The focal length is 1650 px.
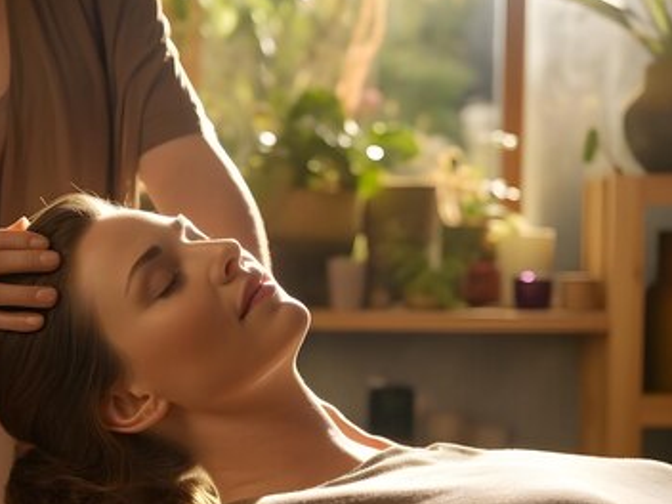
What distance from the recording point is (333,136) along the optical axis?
360 centimetres

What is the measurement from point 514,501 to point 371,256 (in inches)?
91.4

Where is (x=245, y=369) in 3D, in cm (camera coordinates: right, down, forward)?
(-8, 11, 154)

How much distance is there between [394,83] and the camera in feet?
13.1

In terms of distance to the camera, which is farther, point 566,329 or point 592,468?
point 566,329

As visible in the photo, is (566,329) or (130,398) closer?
(130,398)

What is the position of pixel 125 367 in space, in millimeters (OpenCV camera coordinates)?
(-198, 108, 1543)

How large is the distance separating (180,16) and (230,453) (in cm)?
227

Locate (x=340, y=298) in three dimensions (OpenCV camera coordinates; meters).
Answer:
(0.01, 0.10, 3.58)

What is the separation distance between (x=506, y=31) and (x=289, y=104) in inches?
23.8

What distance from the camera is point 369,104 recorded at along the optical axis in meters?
4.02

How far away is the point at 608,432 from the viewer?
11.4ft

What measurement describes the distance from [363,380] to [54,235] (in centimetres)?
233

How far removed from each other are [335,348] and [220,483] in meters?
2.26

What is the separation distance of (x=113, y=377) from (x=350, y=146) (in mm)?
2115

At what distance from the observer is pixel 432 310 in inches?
141

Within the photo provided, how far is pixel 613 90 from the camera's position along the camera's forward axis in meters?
3.79

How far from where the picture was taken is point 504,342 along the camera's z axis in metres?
3.85

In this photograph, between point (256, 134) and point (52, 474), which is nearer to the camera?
point (52, 474)

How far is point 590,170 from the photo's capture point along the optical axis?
3.84 m

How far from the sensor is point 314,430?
1.59 m
